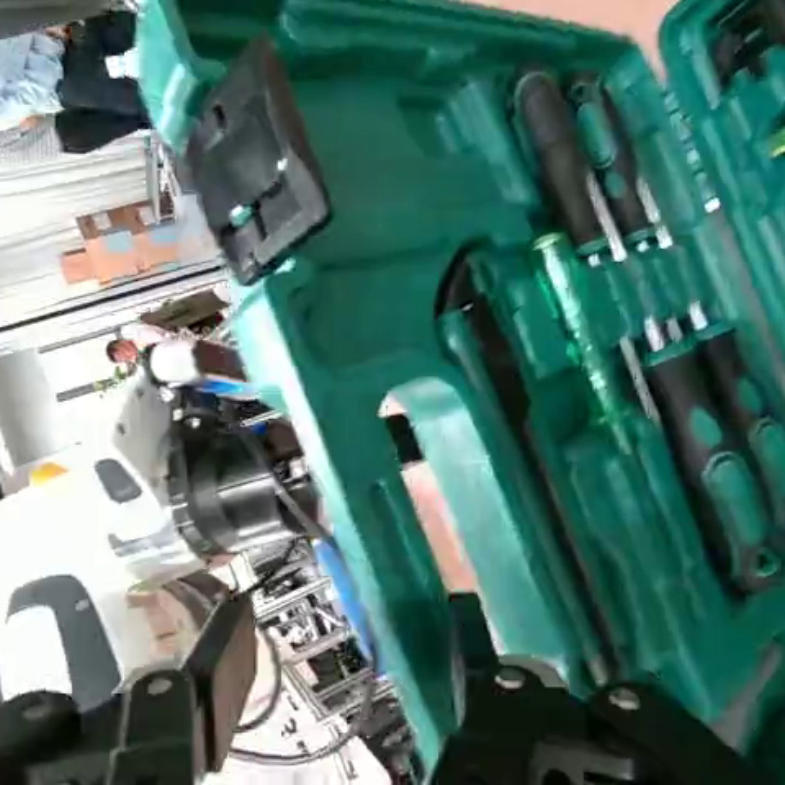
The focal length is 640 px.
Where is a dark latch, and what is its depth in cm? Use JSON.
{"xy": [255, 154], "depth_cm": 14.3}
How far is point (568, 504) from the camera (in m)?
0.191
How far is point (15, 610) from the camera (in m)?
0.356
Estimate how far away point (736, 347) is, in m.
0.253
